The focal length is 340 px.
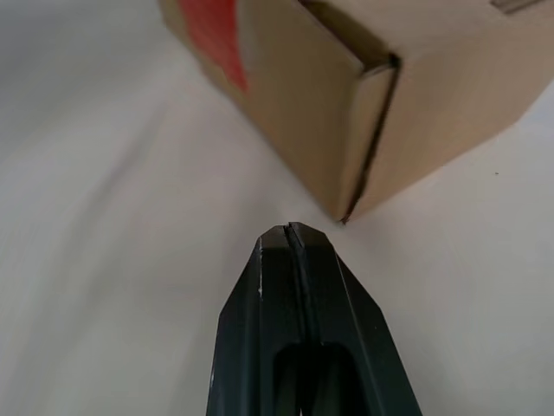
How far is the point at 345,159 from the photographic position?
86 millimetres

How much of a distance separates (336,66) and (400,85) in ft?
0.046

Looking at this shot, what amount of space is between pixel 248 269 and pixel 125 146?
3.48 inches

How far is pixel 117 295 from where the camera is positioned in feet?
0.334

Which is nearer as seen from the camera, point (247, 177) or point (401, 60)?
point (401, 60)

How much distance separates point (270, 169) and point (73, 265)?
0.237 ft

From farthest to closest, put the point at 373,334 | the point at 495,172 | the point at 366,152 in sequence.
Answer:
the point at 495,172 > the point at 366,152 > the point at 373,334

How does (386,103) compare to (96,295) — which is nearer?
(386,103)

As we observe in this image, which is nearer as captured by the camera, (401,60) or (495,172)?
(401,60)

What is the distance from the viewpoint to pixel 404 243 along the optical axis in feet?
0.352

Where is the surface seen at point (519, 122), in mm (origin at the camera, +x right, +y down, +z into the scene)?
(97, -33, 132)

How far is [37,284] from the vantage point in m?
0.105

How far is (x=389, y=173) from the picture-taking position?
10.1 cm

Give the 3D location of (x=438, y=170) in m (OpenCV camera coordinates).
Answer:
(0.060, -0.014, 0.122)

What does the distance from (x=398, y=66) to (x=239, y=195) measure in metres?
0.067

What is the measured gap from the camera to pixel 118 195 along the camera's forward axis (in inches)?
4.76

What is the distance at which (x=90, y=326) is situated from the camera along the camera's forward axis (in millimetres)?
97

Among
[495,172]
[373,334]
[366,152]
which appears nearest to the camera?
[373,334]

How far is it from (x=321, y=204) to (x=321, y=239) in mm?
35

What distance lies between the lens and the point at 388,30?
7.2 centimetres

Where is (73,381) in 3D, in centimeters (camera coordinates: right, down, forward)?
(-5.2, 4.6, 9.0)

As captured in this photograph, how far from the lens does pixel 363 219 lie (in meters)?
0.113

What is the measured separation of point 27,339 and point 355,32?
0.384 ft
